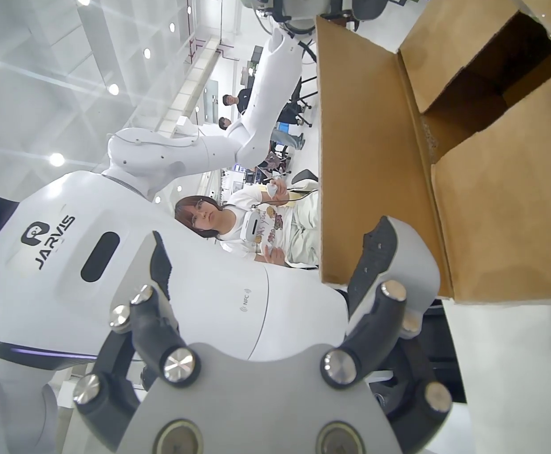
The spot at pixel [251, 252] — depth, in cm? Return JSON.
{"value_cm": 110.0}
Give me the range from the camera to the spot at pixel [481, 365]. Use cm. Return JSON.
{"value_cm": 26.0}
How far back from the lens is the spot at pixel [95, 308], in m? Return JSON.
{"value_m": 0.251}
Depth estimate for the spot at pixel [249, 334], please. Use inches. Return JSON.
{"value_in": 14.0}
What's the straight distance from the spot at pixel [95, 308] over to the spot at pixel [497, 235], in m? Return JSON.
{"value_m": 0.400}
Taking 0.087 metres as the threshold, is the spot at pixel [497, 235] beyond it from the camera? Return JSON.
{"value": true}
